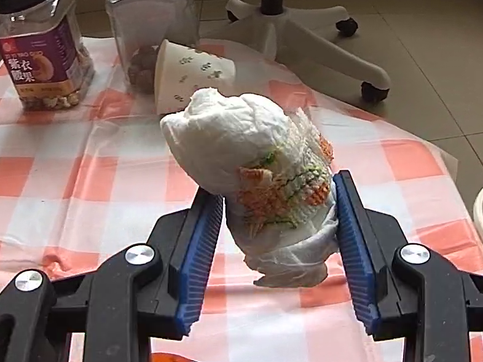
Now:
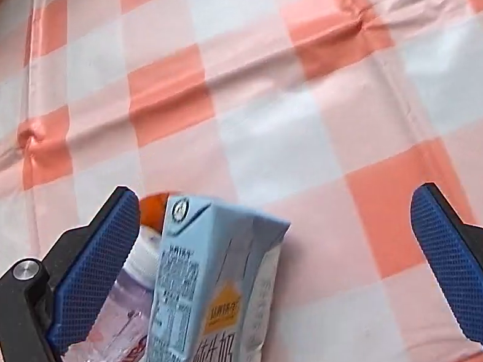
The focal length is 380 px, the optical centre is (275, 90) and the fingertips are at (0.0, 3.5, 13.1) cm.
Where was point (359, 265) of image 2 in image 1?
out of view
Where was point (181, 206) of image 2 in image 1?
out of view
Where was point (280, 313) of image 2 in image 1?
out of view
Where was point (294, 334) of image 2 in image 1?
out of view
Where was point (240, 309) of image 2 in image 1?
out of view
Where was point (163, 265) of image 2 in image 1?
out of view
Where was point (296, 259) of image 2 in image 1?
out of view
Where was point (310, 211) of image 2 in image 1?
out of view
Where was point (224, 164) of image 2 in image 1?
[225, 348]
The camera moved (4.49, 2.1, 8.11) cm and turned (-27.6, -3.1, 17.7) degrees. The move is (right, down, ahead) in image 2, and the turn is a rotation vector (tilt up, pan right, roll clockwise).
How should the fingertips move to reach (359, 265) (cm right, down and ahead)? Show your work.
In image 1: out of view, so can't triangulate
Depth by eye ≈ 16.6 cm
Right of the camera ≈ 4.0 cm
Down from the camera ≈ 8.4 cm
From the fingertips = (right, down, depth) - fingertips = (4.0, 8.4, 16.6) - (0.0, 3.5, 13.1) = (4.0, 4.9, 3.5) cm
Between the fingers? no
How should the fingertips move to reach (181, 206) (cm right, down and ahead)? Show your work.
In image 1: out of view, so can't triangulate
Depth by eye ≈ 14.6 cm
Right of the camera ≈ -3.8 cm
Down from the camera ≈ 4.7 cm
From the fingertips = (right, down, depth) - fingertips = (-3.8, 4.7, 14.6) - (0.0, 3.5, 13.1) = (-3.8, 1.2, 1.5) cm
Between the fingers? maybe
